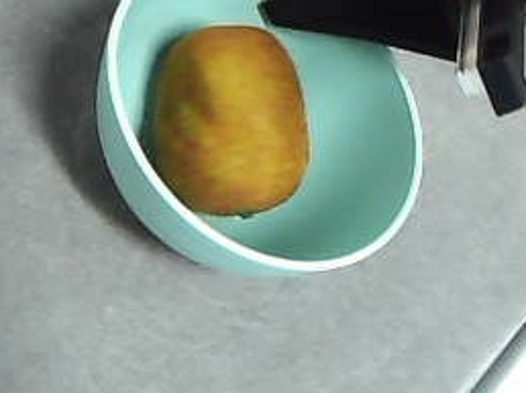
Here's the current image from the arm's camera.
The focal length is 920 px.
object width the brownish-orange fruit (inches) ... 2.2
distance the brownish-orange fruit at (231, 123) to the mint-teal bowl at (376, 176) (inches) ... 2.3
